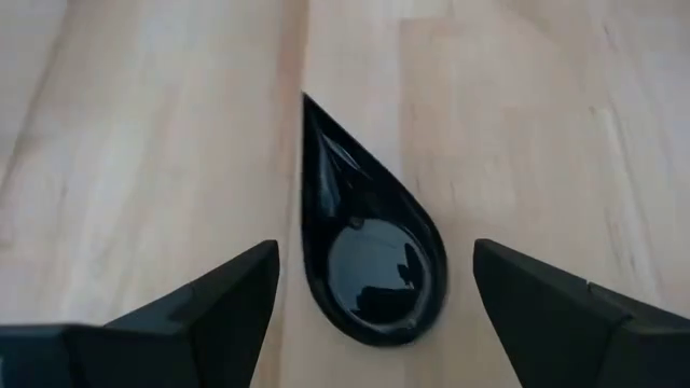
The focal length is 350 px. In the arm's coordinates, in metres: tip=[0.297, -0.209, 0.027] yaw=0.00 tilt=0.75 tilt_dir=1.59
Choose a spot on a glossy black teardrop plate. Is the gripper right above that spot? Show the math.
Glossy black teardrop plate: at (367, 268)
Where the gripper would land: (375, 277)
Error right in the image ≈ -0.004 m
Error up in the image ≈ 0.003 m
Image right, in the arm's axes = (cos(yaw), sin(yaw)) = (cos(0.00), sin(0.00)) = (1.000, 0.000)
Image up, in the arm's axes = (-sin(yaw), cos(yaw)) = (0.000, 1.000)
Move = error right × image right + error up × image up = -0.004 × (1.000, 0.000) + 0.003 × (0.000, 1.000) = (-0.004, 0.003) m
Goal = tip + move = (0.297, -0.209) + (-0.004, 0.003) = (0.293, -0.206) m
Length of the move = √((-0.004)² + 0.003²) = 0.005 m
Lined up (within 0.02 m)? 0.005 < 0.02, so yes
